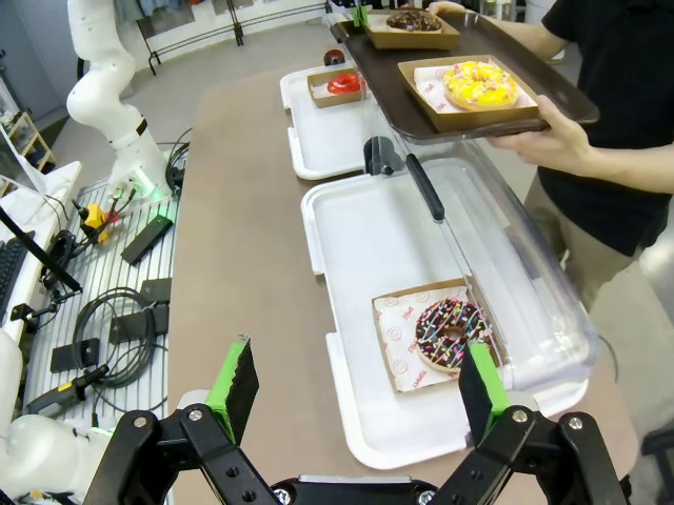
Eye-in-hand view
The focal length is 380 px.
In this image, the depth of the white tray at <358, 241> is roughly 58.6 centimetres.
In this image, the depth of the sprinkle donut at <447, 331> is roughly 44.0 centimetres.
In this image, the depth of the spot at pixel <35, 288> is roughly 82.0 centimetres.
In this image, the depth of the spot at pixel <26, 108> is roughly 267.5 centimetres.
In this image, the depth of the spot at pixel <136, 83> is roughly 296.2 centimetres.
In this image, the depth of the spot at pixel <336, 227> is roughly 60.7 centimetres.
